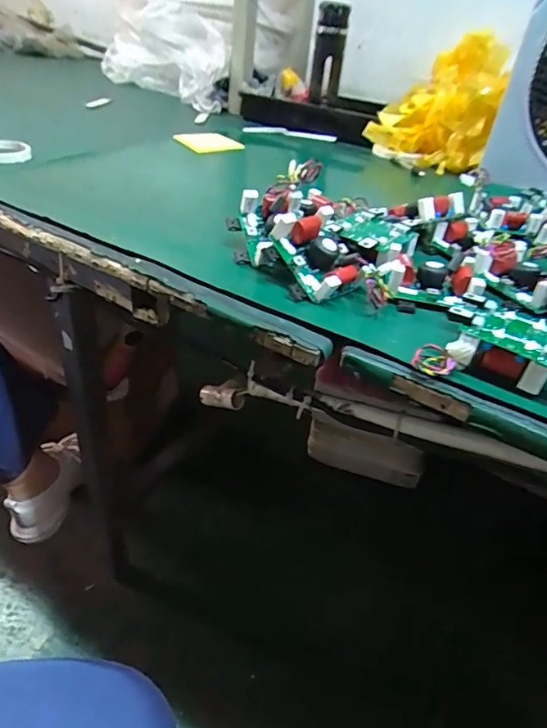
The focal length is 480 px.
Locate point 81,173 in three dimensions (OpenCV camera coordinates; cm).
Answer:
(-64.4, -64.1, 161.1)

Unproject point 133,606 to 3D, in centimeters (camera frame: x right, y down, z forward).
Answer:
(-26.8, 46.7, 92.1)

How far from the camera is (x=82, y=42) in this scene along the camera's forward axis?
1.748 m

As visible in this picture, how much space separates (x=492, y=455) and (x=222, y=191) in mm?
1027

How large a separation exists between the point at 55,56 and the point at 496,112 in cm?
159.7

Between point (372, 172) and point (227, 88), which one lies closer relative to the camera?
point (372, 172)

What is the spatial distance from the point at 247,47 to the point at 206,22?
0.143m

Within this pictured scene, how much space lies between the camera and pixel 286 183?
1.718ft

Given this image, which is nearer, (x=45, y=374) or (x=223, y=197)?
(x=45, y=374)

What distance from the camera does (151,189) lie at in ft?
4.811

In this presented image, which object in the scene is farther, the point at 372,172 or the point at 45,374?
the point at 45,374

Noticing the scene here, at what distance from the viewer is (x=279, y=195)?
1.699 feet

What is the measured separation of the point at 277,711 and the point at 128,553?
397 millimetres

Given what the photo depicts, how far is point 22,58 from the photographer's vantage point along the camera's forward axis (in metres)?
1.717

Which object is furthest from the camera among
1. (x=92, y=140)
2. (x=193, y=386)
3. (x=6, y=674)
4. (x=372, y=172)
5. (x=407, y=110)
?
(x=92, y=140)

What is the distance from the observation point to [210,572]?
3.245 feet

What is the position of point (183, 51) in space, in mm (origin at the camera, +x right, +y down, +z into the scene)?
(-232, -802, 1230)

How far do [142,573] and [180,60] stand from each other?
48.52 inches

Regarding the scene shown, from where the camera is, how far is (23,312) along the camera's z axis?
0.963m

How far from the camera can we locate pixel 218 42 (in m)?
1.141

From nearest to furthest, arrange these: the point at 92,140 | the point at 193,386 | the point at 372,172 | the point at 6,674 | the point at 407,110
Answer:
the point at 6,674 → the point at 372,172 → the point at 407,110 → the point at 193,386 → the point at 92,140

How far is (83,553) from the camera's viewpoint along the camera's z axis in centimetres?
96.0

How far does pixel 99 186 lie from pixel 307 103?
836 mm
